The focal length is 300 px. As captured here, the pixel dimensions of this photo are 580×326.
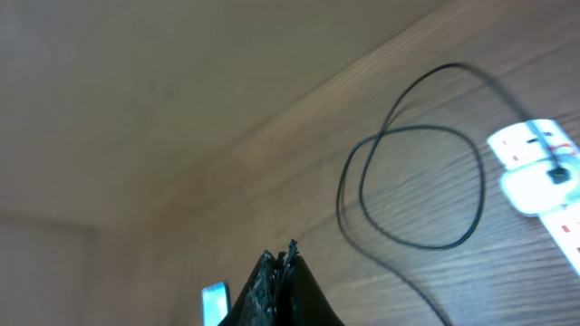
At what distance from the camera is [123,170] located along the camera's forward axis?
0.767m

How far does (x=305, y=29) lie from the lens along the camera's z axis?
0.492 metres

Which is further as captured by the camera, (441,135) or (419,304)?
(441,135)

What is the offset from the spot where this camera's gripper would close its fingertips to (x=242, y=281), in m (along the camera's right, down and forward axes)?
(-0.087, 0.198, 0.475)

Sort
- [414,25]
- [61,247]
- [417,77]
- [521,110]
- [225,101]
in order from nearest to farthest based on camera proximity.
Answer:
[521,110]
[417,77]
[414,25]
[225,101]
[61,247]

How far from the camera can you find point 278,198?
580 mm

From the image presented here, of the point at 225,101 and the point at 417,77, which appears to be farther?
the point at 225,101

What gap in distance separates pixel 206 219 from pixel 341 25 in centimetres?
50.7

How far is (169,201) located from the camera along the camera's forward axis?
82.5cm

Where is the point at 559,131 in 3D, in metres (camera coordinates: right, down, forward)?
(0.307, -0.034, 0.328)

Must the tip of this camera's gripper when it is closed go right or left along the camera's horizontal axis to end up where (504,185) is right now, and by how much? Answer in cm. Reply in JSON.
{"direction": "right", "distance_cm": 23.9}

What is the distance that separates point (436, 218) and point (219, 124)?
0.474m

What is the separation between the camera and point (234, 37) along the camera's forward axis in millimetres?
486

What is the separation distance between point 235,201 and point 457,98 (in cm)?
46.7

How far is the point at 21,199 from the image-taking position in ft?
2.674

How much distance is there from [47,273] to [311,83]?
3.349ft

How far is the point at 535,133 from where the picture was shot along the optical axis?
1.107ft

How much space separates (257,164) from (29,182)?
61.3 centimetres

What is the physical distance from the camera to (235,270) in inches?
23.26

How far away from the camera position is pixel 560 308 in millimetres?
301

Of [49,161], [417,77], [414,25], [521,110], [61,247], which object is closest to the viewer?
[521,110]

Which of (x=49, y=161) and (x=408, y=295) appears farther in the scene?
(x=49, y=161)

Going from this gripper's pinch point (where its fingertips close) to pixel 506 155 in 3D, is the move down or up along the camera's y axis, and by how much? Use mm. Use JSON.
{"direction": "up", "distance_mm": 42}

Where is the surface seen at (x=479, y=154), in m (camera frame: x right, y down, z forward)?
(0.256, -0.010, 0.388)

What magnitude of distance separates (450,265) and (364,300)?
0.128 metres

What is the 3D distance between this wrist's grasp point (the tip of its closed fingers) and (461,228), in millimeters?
362

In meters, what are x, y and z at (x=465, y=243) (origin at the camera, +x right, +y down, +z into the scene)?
(0.224, 0.103, 0.367)
